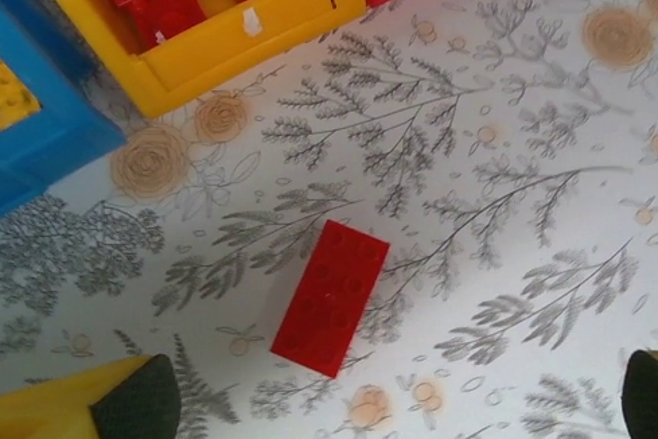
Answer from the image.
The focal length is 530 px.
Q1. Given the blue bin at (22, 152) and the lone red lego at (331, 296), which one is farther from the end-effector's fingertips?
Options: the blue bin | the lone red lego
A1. the blue bin

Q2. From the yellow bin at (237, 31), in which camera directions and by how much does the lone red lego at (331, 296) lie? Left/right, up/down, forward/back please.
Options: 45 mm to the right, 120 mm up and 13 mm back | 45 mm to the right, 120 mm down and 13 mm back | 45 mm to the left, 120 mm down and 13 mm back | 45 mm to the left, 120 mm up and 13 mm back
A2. 45 mm to the right, 120 mm down and 13 mm back

